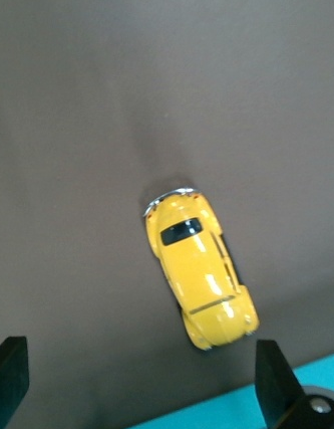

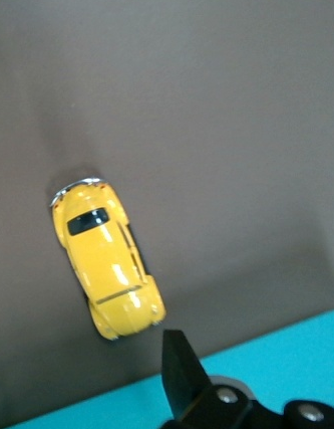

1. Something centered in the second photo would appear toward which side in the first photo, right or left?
right
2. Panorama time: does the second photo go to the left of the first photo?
no
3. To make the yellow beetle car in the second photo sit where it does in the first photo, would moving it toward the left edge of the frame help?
no
